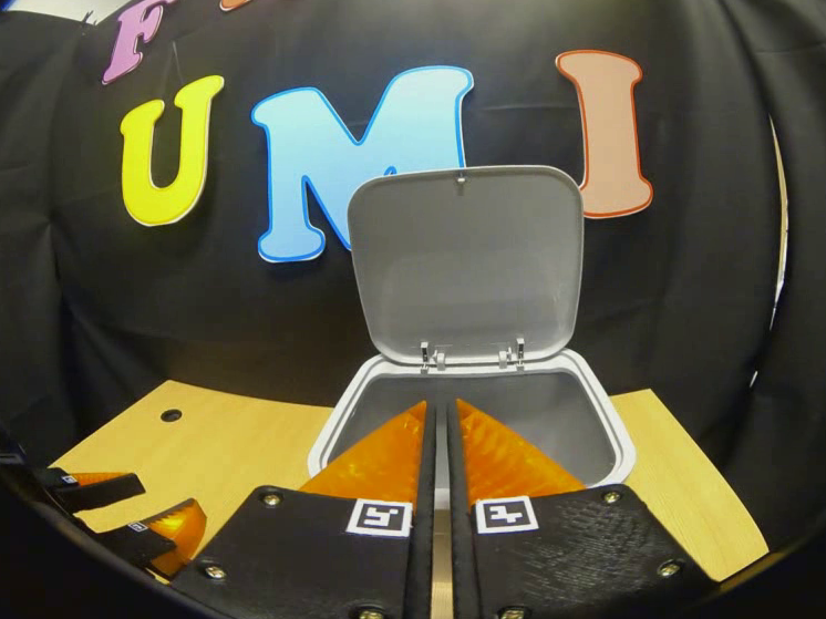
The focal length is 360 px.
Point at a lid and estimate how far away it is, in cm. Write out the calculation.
Location: (466, 234)
Edges: (355, 271), (581, 259)
Size in the image = √((581 - 355)² + (271 - 259)²) = 226 px
Actual size ≈ 17.5 cm
Distance = focal length × actual size / size in the image = 360 × 17.5 / 226 = 27.9 cm
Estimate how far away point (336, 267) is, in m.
0.525
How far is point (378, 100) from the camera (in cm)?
44.5
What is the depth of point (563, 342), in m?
0.297
